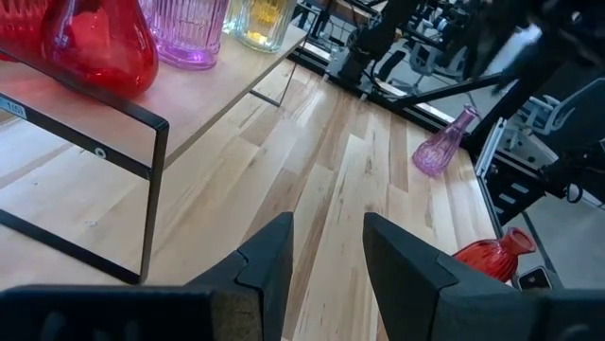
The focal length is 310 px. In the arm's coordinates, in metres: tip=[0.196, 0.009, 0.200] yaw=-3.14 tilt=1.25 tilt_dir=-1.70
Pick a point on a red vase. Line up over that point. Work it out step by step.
Red vase: at (490, 255)
Going straight down, the gripper lands: below the picture
Offset right in the picture ~ 0.302 m
Offset up in the picture ~ 0.164 m
Picture right, in the arm's axes = (cos(yaw), sin(yaw)) = (cos(-3.14), sin(-3.14)) = (-1.000, -0.002)
Picture up, in the arm's axes = (-sin(yaw), cos(yaw)) = (0.002, -1.000)
Move = offset right * picture right + offset up * picture up = 0.302 * (-1.000, -0.002) + 0.164 * (0.002, -1.000) = (-0.302, -0.165) m
New position = tip + move = (0.196, 0.009) + (-0.302, -0.165) = (-0.106, -0.156) m
Distance to move = sqrt((-0.302)**2 + (-0.165)**2) = 0.344 m
Lined up already (within 0.02 m)? 0.344 >= 0.02, so no
